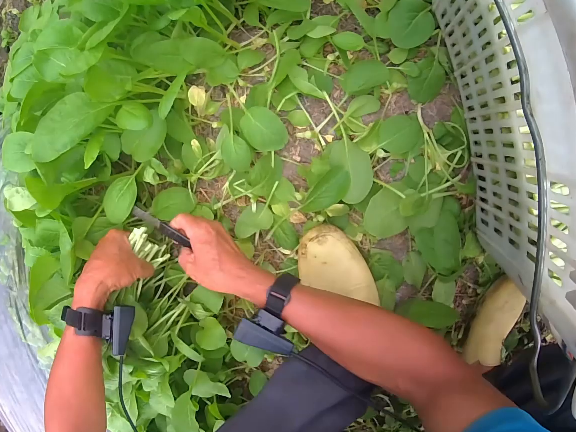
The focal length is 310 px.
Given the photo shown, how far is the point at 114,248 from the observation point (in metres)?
0.362

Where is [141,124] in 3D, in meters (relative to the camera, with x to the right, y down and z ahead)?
(-0.166, -0.112, 0.319)

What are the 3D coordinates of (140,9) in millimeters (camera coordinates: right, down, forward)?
(-162, -264, 285)

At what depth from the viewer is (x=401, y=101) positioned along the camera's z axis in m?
0.368

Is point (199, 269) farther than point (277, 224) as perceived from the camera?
No

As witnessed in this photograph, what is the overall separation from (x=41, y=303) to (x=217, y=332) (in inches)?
11.03

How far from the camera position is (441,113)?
0.359 m

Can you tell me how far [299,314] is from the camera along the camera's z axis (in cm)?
33.3

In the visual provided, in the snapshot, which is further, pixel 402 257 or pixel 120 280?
pixel 402 257

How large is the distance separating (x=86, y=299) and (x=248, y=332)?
0.667 feet

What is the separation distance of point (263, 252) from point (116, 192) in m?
0.244

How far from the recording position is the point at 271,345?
324mm

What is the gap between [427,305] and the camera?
0.395m

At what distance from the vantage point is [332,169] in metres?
0.397

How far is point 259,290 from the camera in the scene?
1.127 feet

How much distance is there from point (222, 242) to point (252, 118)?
0.543ft

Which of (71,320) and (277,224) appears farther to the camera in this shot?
(277,224)

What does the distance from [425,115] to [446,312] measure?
0.841 ft

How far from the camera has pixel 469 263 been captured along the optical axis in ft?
1.294

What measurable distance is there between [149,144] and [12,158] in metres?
0.216

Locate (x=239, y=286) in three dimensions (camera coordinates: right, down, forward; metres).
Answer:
(-0.056, 0.082, 0.349)
